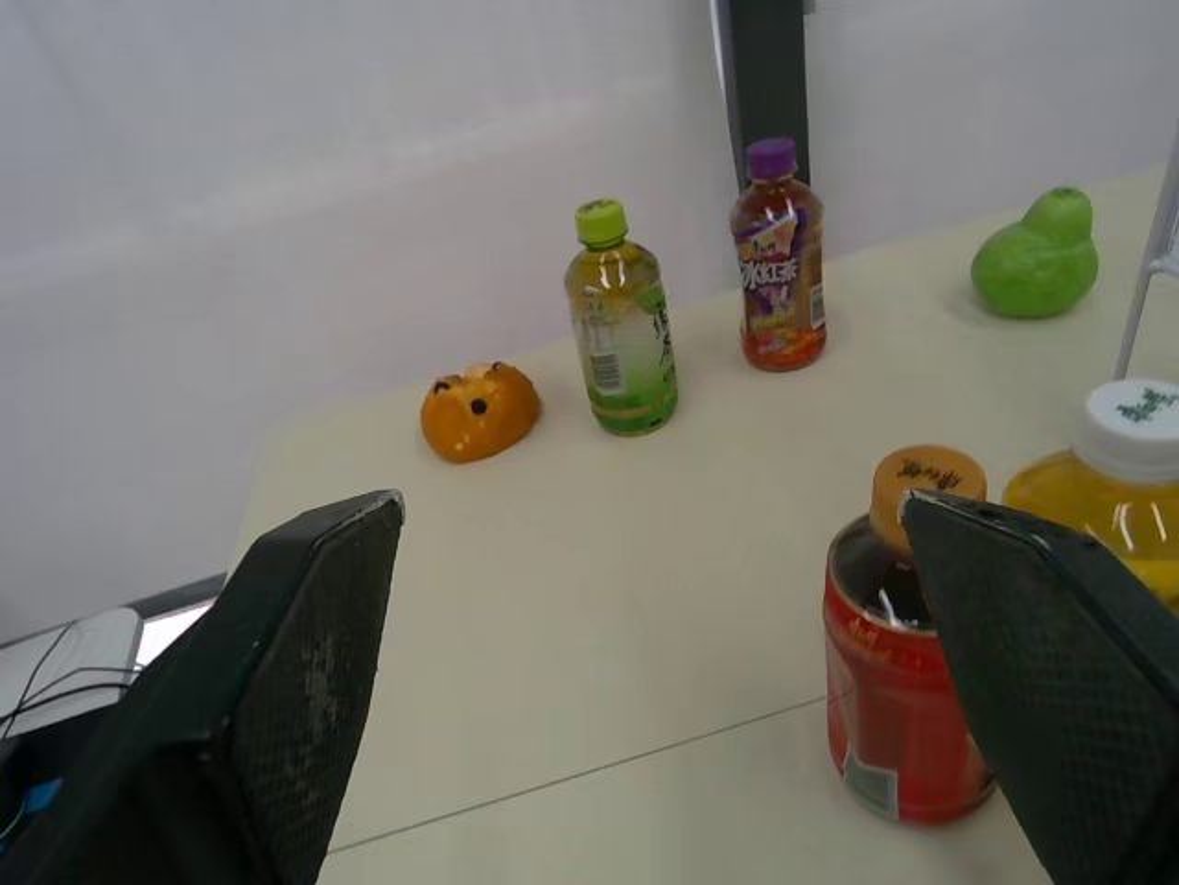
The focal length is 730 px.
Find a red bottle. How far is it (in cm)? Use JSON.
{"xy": [899, 686], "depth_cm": 21.7}
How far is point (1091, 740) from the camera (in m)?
0.07
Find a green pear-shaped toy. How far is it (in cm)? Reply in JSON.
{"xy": [1036, 259], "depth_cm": 49.1}
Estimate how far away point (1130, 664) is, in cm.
6.1
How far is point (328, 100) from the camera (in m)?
0.64
